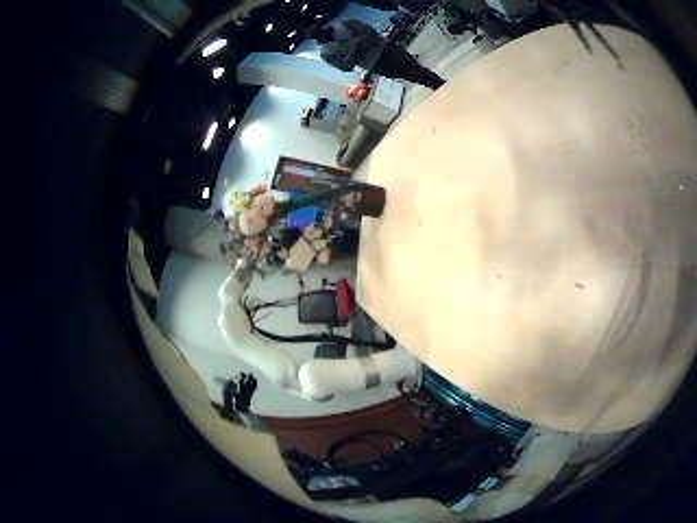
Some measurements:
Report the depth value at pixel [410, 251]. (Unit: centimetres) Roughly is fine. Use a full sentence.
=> From the viewpoint of this photo, pixel [410, 251] is 41 centimetres away.
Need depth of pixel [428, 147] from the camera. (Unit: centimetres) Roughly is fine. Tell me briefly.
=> The image puts pixel [428, 147] at a depth of 40 centimetres.
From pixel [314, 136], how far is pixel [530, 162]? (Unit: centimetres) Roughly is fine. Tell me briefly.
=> The distance of pixel [314, 136] from pixel [530, 162] is about 492 centimetres.
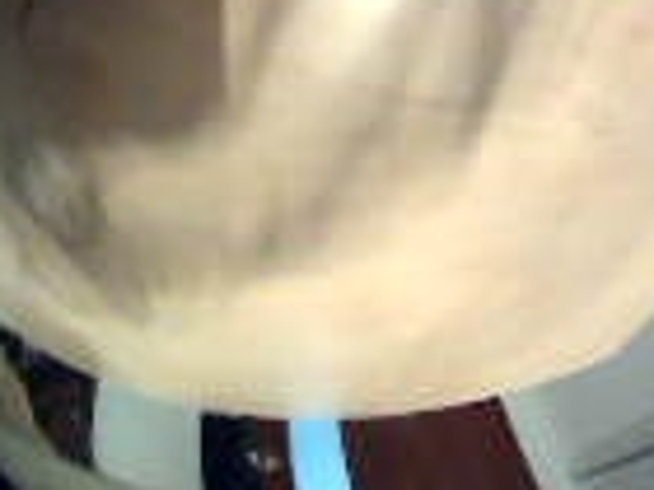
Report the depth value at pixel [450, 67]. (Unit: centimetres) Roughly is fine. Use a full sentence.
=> From the viewpoint of this photo, pixel [450, 67] is 6 centimetres away.
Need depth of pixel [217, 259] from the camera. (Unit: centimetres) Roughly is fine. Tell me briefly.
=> The image puts pixel [217, 259] at a depth of 10 centimetres.
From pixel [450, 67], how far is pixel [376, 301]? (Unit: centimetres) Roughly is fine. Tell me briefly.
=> The distance of pixel [450, 67] from pixel [376, 301] is about 8 centimetres.
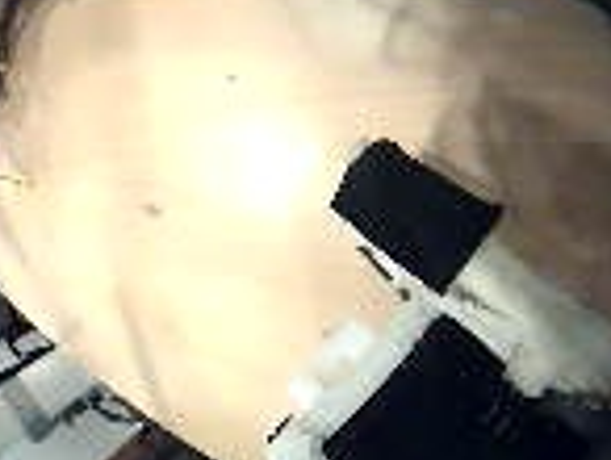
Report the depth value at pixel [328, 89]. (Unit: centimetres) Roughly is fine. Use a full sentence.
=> From the viewpoint of this photo, pixel [328, 89] is 8 centimetres away.
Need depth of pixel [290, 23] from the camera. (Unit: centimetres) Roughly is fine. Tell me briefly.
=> The image puts pixel [290, 23] at a depth of 8 centimetres.
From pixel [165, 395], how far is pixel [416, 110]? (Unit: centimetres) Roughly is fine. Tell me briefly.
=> The distance of pixel [165, 395] from pixel [416, 110] is about 25 centimetres.
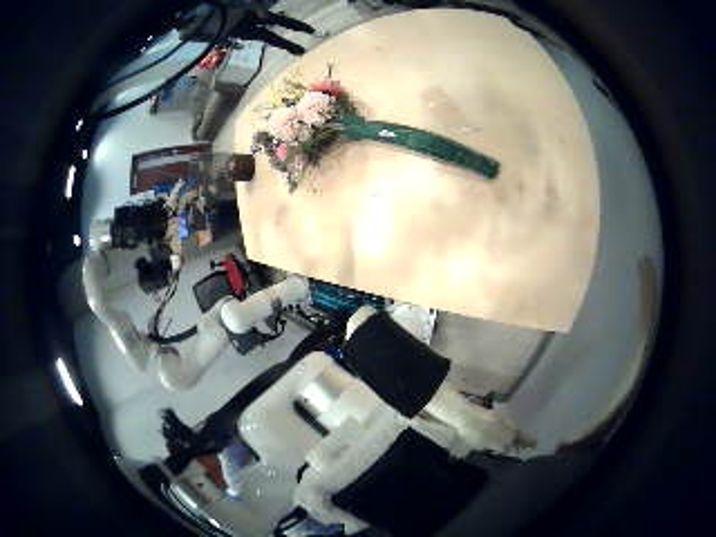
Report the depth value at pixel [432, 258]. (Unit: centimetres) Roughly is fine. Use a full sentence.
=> From the viewpoint of this photo, pixel [432, 258] is 31 centimetres away.
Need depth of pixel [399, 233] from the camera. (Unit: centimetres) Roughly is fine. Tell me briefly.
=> The image puts pixel [399, 233] at a depth of 33 centimetres.
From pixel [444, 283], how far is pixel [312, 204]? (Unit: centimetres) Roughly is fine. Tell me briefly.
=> The distance of pixel [444, 283] from pixel [312, 204] is about 38 centimetres.
